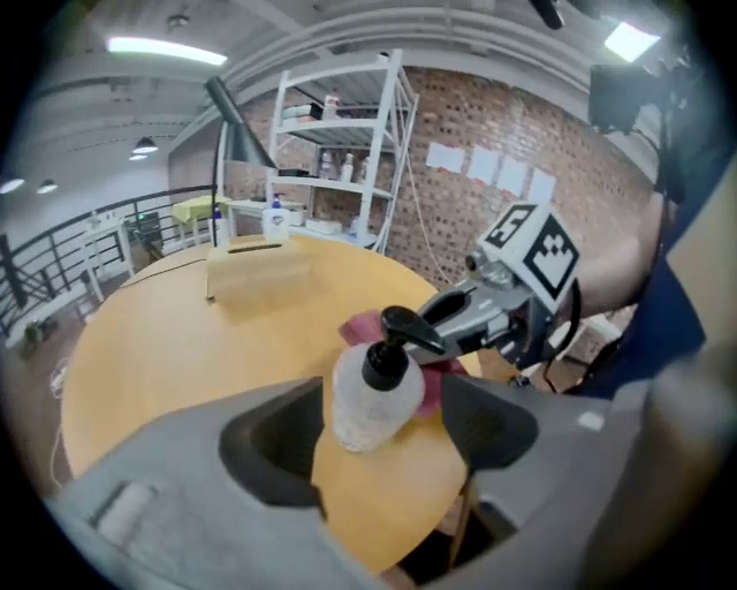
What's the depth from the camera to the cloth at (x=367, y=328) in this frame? 16.3 centimeters
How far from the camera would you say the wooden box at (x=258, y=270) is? 35.0 centimeters
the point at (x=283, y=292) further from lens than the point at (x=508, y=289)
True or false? true
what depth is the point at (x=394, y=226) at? 156.7 centimeters
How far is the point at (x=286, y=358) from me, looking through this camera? 24.1 centimeters
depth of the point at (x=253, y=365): 21.4 centimeters
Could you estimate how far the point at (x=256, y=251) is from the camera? 35.1 centimeters
